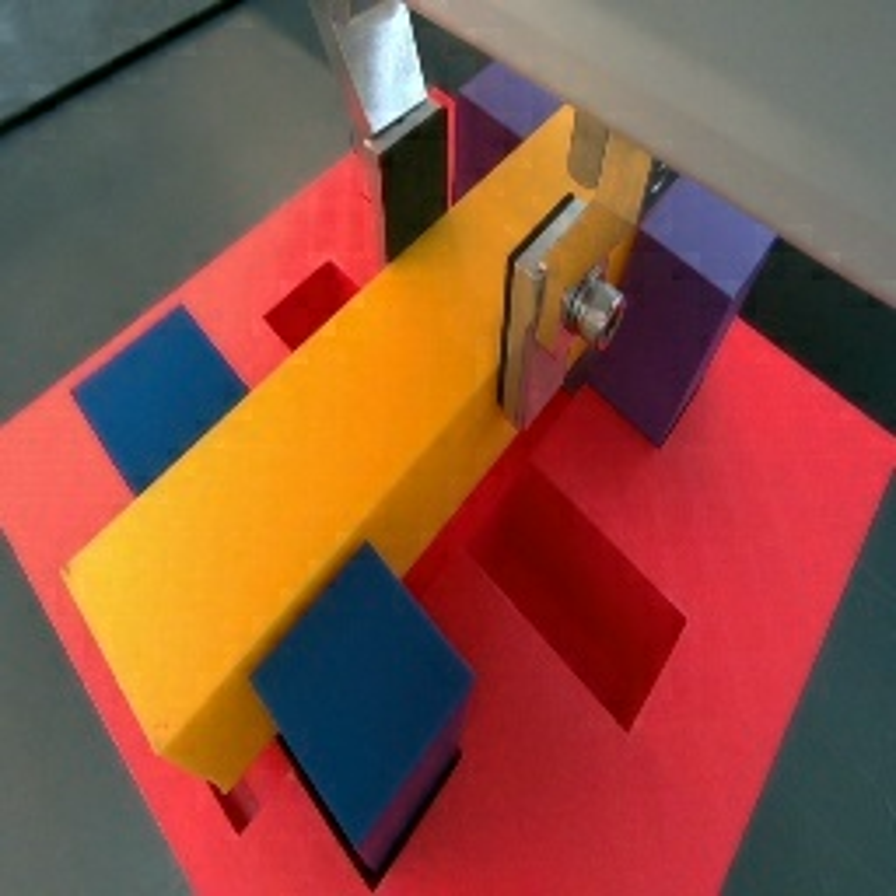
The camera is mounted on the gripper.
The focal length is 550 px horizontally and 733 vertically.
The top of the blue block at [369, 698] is 10.8 centimetres above the tabletop.
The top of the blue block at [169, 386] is 10.8 centimetres above the tabletop.
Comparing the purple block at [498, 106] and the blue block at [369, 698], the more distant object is the purple block.
